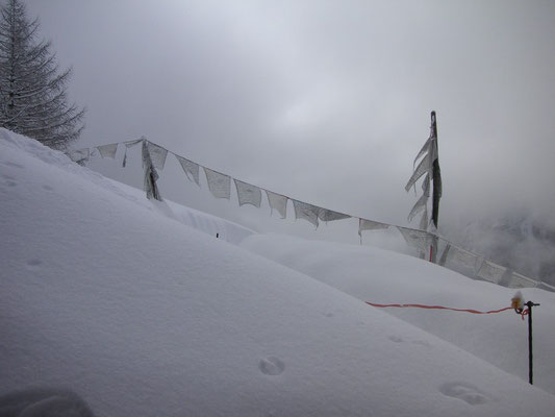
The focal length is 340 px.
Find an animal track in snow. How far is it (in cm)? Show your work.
Pixel: (463, 393)
Opposite edges: (440, 386), (488, 399)
Size in the image = √((488 − 440)² + (399 − 386)²) = 50 px
True size ≈ 23.6 cm
Depth = focal length × true size / size in the image = 340 × 23.6 / 50 = 160.5 cm
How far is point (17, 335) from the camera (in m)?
1.394
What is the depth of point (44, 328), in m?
1.425
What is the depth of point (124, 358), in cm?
143.2
